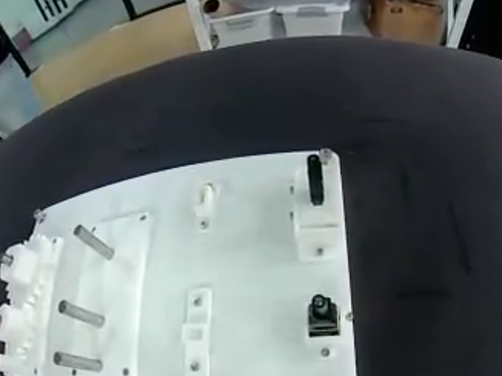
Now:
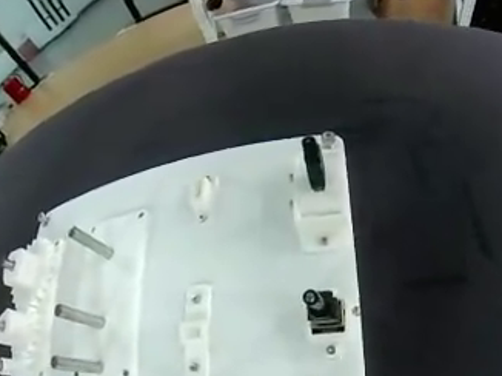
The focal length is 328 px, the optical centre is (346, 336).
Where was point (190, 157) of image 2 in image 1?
[191, 165]
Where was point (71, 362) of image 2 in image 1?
[72, 359]
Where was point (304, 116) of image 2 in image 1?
[301, 132]
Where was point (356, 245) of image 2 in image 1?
[349, 257]
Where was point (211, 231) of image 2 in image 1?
[213, 237]
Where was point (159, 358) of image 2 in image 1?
[160, 357]
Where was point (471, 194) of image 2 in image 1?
[456, 212]
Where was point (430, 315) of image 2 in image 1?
[416, 322]
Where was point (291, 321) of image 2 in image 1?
[289, 325]
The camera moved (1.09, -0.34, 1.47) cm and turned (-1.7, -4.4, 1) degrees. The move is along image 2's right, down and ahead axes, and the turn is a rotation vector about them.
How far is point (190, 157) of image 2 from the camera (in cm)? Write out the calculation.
Same point in image 1: (191, 165)
Lens distortion: too large to triangulate
Depth ≈ 19.9 cm
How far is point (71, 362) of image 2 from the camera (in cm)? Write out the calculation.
Same point in image 1: (72, 359)
Lens distortion: too large to triangulate
Depth ≈ 13.8 cm
